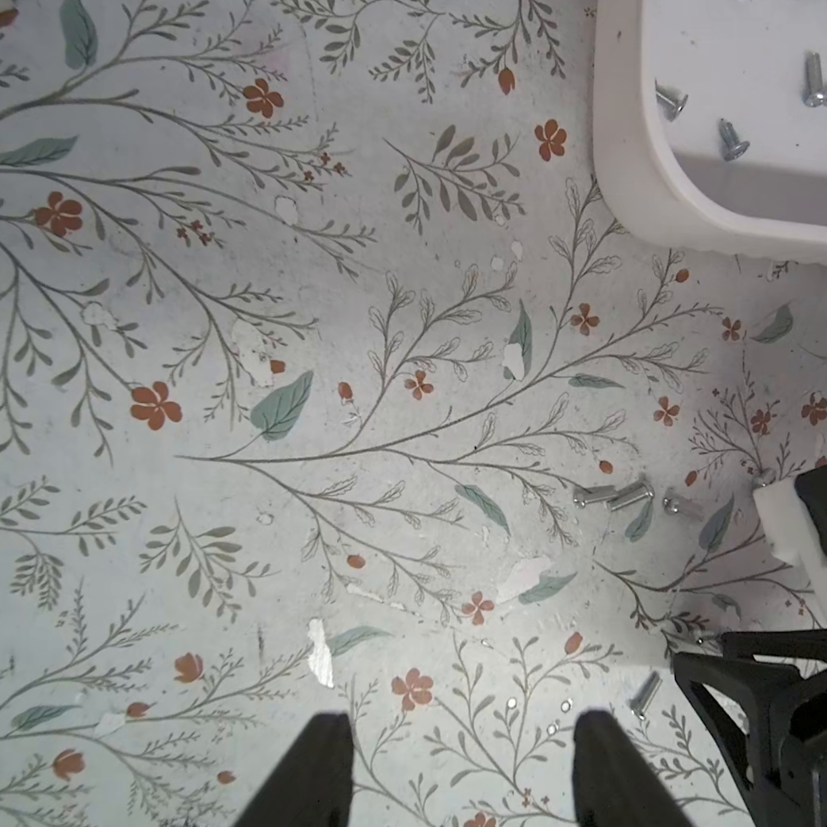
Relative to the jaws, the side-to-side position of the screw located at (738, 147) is 12.9 centimeters right.
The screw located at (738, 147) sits 25.9 centimeters from the camera.
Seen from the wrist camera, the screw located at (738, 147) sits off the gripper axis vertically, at 9.0 centimeters up.
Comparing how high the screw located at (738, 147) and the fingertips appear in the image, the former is higher.
